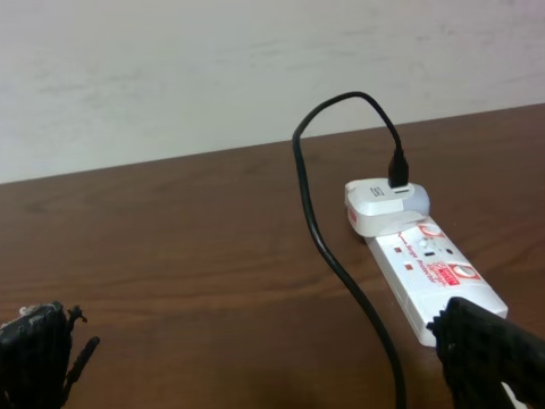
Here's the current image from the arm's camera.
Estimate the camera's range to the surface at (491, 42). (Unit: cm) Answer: 57.9 cm.
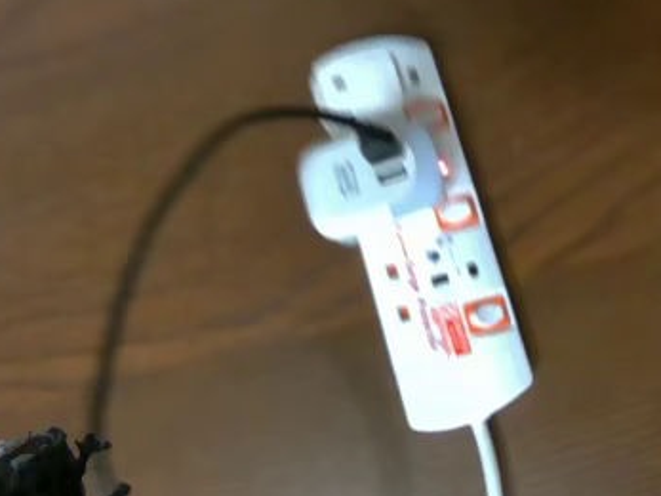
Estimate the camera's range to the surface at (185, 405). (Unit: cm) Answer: 37.1 cm.
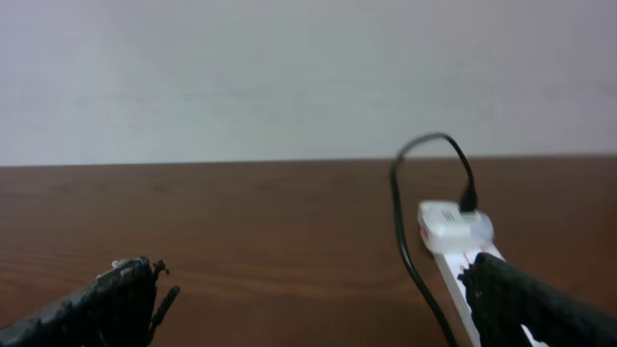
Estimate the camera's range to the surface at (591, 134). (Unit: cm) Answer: 58.0 cm.
